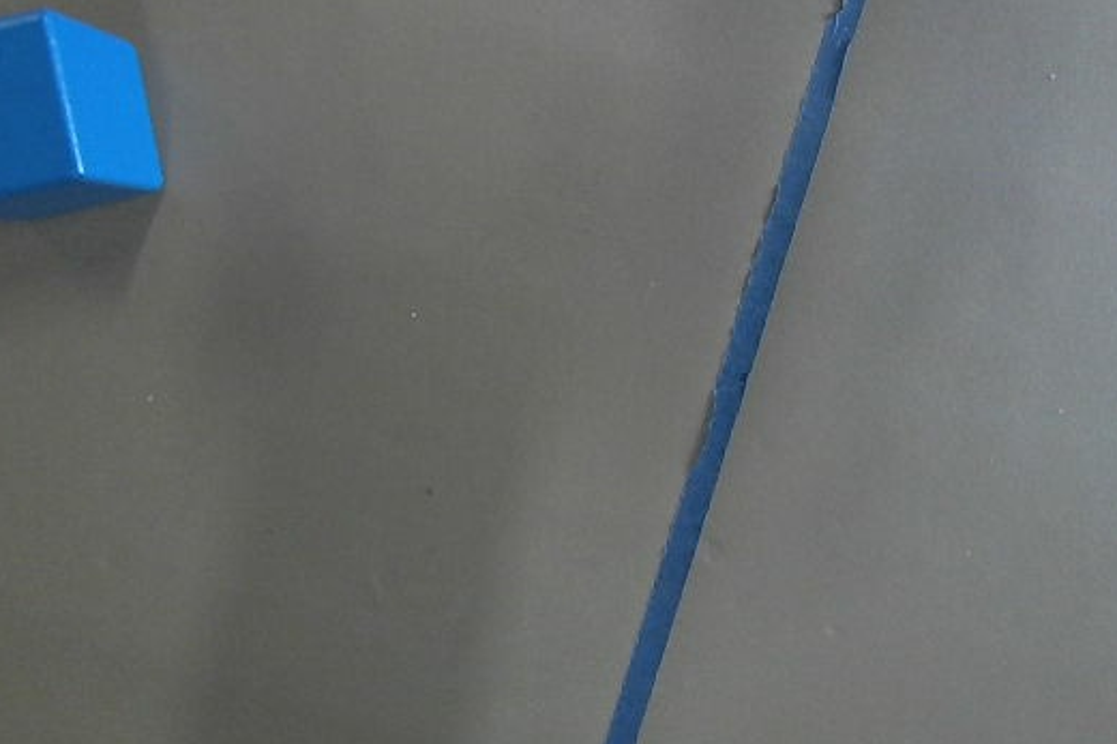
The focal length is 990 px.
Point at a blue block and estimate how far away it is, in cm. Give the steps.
Position in the image: (54, 112)
Edge pixels: (71, 18), (71, 209)
Span in the image = 209 - 18 = 191 px
Actual span ≈ 5.8 cm
Distance = focal length · actual span / span in the image = 990 · 5.8 / 191 = 30.1 cm
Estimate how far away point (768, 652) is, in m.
0.331
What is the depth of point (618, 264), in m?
0.328
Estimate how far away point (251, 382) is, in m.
0.326
